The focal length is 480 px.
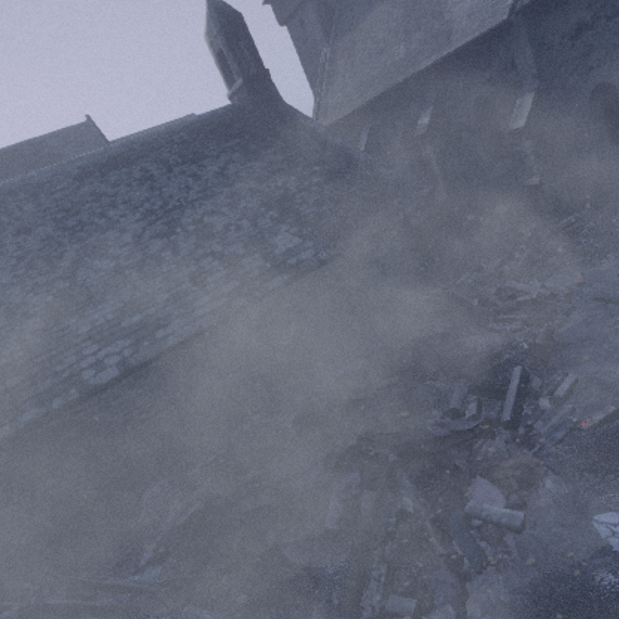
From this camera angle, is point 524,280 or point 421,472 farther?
point 524,280

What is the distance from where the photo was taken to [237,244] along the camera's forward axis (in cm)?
1447

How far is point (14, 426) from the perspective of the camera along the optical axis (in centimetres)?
1085

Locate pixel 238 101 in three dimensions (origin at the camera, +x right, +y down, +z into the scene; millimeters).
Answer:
(-2888, -8613, 19513)

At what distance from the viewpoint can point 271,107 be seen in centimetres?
1923

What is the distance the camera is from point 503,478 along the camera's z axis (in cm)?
713

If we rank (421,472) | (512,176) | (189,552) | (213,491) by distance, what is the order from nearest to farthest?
(421,472) → (189,552) → (213,491) → (512,176)

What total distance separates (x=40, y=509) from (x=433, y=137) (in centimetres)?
1748

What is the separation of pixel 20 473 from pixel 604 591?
1129 centimetres

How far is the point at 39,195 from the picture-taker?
15830 mm

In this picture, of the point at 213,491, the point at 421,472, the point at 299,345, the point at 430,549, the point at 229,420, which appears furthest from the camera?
the point at 299,345

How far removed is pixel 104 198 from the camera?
51.4 feet

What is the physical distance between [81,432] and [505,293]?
10.8 m

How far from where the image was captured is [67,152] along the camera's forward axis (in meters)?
27.1

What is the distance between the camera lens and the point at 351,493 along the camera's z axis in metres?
7.61

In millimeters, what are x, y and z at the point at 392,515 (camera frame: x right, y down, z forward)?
(1150, 2823, 6615)

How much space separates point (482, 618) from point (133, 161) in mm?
16644

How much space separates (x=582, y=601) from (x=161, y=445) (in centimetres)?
997

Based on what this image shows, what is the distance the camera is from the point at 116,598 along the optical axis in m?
8.64

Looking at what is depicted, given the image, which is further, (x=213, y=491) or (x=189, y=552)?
(x=213, y=491)

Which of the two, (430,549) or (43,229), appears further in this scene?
(43,229)

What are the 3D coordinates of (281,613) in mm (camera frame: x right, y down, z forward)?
(-341, 3907, 6287)

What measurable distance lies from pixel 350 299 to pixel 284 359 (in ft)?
9.22
